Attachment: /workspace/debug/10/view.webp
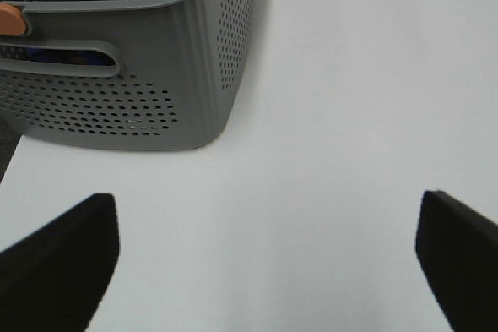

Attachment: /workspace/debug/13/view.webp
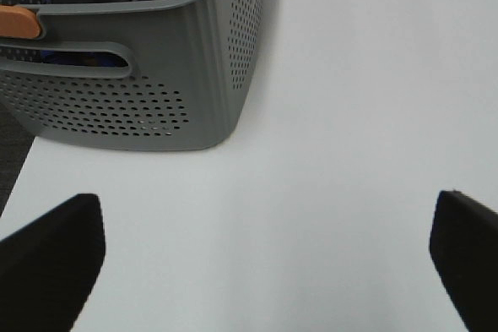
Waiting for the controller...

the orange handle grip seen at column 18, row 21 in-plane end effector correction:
left by 16.2 cm, up by 3.0 cm
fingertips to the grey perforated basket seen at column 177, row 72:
22.9 cm
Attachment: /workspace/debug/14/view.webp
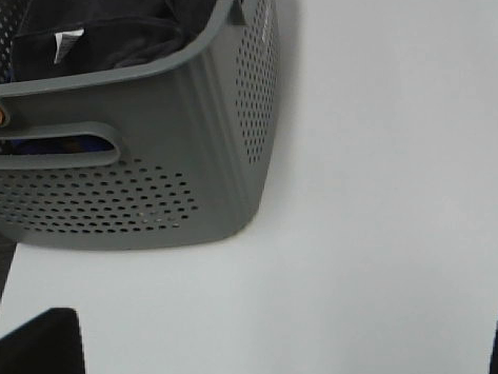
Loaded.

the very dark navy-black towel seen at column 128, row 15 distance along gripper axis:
41.4 cm
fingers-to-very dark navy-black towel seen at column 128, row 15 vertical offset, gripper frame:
up by 6.6 cm
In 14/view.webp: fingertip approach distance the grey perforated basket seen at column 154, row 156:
22.1 cm
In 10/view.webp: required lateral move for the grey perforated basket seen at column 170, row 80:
left
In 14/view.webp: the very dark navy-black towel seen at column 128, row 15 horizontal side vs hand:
left
